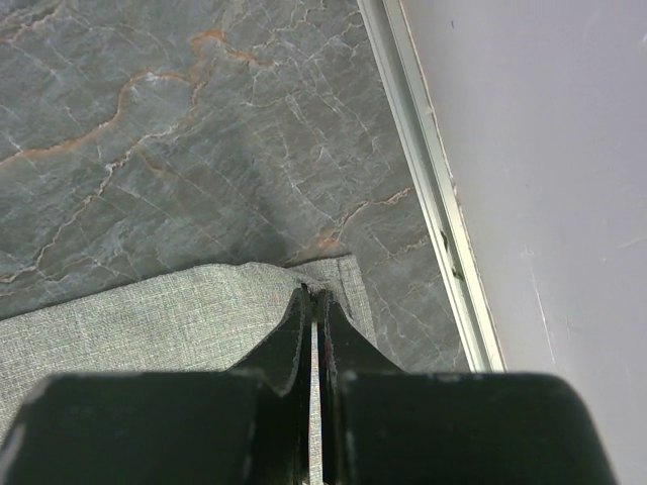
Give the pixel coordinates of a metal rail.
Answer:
(430,192)

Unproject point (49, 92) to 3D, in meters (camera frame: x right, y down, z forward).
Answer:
(-0.105, -0.058, 0.151)

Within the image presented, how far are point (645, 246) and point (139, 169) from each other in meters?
0.203

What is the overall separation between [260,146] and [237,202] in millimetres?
27

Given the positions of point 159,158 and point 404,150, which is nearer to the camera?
point 159,158

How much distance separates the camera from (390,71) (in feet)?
0.678

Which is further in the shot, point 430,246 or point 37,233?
point 430,246

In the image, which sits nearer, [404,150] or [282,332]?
[282,332]

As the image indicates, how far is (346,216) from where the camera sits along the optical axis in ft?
0.632

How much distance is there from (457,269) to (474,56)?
14.4 cm

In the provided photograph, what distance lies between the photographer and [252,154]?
0.577 feet

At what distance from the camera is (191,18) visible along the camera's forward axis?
0.533ft

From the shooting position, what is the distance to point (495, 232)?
238 mm

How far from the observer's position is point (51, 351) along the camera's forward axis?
0.523 feet

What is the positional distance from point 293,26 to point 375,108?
5.2cm

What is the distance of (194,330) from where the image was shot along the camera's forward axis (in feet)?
0.569

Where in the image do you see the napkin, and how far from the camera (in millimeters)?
[152, 328], 169 millimeters

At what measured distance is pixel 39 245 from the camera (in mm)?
156

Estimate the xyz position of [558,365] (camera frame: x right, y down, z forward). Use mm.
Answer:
(142, 73, 235)
